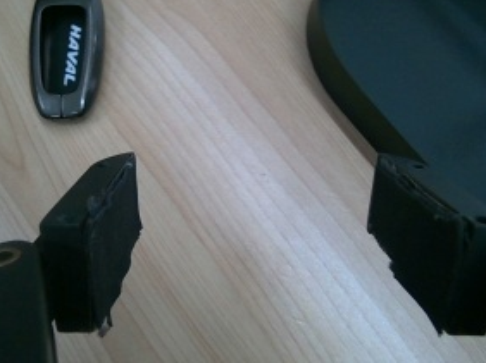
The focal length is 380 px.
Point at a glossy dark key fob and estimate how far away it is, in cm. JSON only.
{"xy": [66, 36], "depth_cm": 20.9}
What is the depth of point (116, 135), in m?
0.211
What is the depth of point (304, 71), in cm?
22.6
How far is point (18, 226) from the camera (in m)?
0.195
